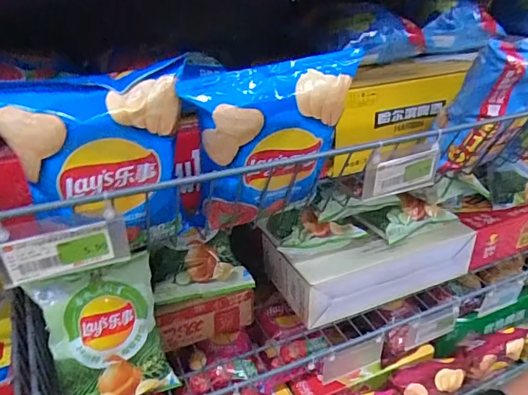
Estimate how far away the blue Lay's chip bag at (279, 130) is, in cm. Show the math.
Edge pixels: (176, 92), (363, 53)
True size ≈ 18.7 cm
Apparent size = √((363 - 176)² + (92 - 53)²) = 191 px
Focal length ≈ 450 px
Distance from the camera = focal length · true size / apparent size = 450 · 18.7 / 191 = 44.1 cm
